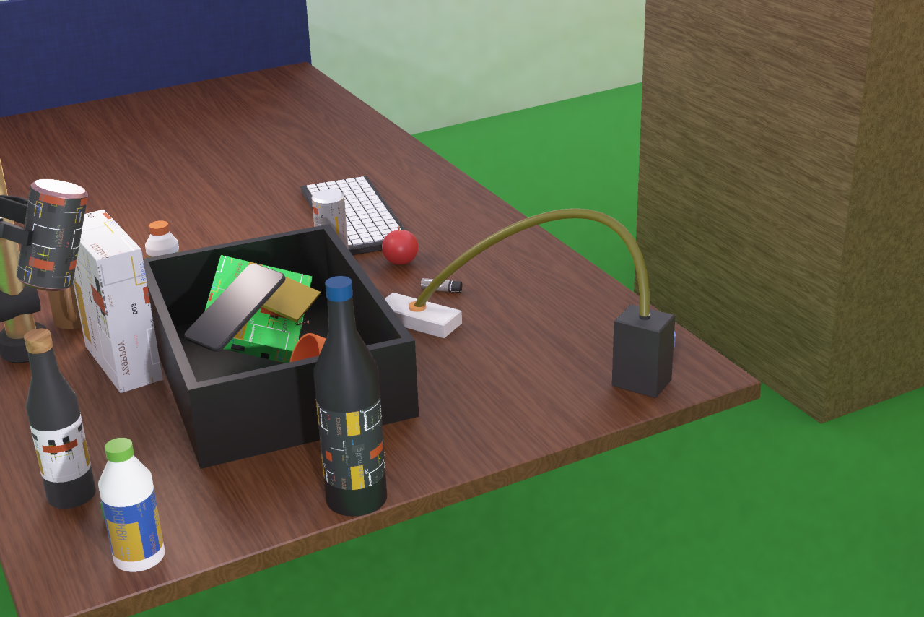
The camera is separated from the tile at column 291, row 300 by 185 centimetres.
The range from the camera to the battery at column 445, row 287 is 205 centimetres.
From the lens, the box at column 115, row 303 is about 176 centimetres away.
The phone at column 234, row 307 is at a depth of 179 centimetres.
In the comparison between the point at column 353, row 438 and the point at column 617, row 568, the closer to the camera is the point at column 353, row 438.
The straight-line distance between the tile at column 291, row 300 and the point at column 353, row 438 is 40 centimetres.
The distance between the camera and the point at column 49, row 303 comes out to 207 centimetres.
